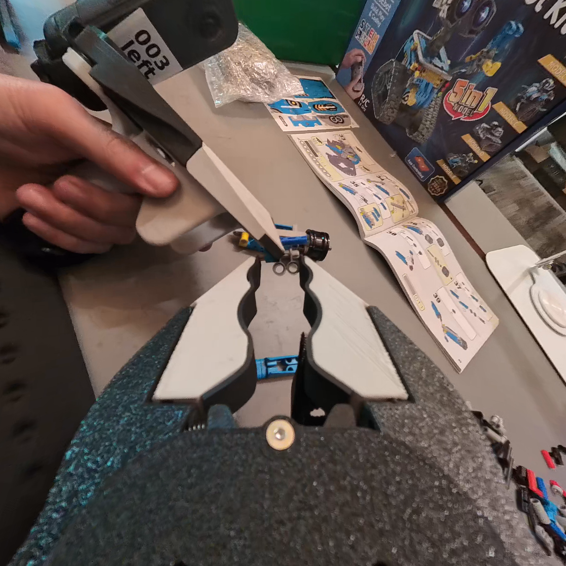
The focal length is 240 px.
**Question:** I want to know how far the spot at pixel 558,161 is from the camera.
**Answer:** Approximately 261.6 cm.

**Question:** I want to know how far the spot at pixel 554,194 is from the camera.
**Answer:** Approximately 266.1 cm.

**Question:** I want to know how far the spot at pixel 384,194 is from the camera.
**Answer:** Approximately 32.9 cm.

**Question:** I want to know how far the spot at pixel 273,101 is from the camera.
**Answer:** Approximately 32.1 cm.

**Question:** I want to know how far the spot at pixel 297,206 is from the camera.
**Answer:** Approximately 28.5 cm.

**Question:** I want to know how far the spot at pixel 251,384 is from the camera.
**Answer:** Approximately 7.5 cm.

